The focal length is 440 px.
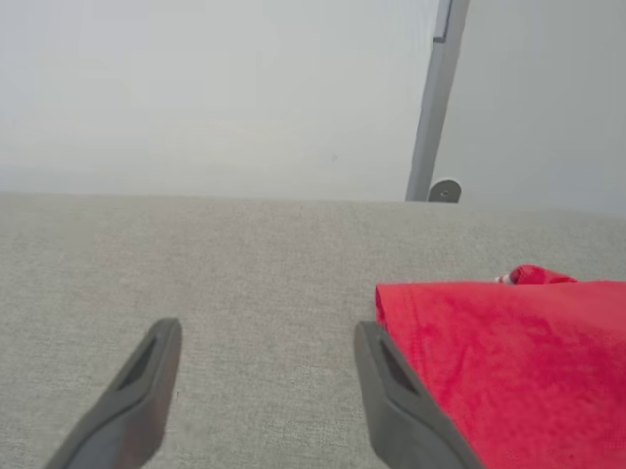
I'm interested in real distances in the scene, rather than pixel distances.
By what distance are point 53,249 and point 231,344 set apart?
191 millimetres

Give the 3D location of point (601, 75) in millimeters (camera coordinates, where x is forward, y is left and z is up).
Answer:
(630, -383, 213)

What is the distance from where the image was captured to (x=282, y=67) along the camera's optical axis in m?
0.556

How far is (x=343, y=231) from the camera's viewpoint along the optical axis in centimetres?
38.8

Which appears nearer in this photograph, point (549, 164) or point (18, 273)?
point (18, 273)

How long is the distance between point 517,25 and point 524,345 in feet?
1.635

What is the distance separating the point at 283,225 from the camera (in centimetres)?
39.4

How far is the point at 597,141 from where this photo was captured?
684 mm

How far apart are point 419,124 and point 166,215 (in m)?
0.372

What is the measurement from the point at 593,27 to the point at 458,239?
40.6cm

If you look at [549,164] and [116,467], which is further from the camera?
[549,164]

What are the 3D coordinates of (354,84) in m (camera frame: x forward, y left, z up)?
(0.570, -0.051, 0.189)

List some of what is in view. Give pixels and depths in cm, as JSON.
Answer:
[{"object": "garment", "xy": [591, 400], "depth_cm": 22.1}]

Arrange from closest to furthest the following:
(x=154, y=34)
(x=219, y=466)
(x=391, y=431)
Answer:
(x=391, y=431)
(x=219, y=466)
(x=154, y=34)

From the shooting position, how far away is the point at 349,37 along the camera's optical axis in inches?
21.18

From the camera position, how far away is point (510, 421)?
0.725 ft

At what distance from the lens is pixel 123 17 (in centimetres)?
52.2

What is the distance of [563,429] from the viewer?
215 millimetres
